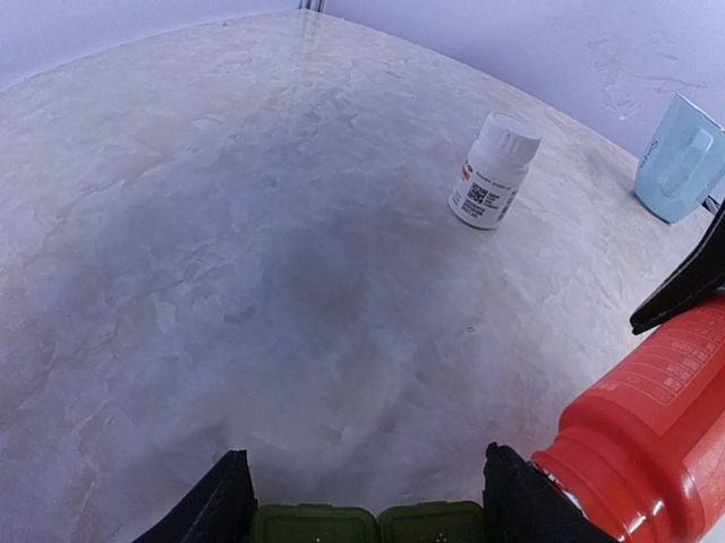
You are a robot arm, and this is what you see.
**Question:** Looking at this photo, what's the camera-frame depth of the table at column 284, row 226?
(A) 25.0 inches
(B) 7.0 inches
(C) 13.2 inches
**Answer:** B

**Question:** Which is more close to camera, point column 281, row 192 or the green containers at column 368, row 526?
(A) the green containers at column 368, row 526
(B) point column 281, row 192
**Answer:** A

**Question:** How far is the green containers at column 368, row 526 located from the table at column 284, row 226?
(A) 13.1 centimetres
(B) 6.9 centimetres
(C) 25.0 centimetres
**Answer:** A

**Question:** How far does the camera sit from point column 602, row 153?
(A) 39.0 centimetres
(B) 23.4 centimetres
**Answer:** A

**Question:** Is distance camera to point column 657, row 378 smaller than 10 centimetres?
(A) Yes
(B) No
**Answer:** A

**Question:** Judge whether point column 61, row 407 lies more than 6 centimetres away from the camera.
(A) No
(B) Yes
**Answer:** B

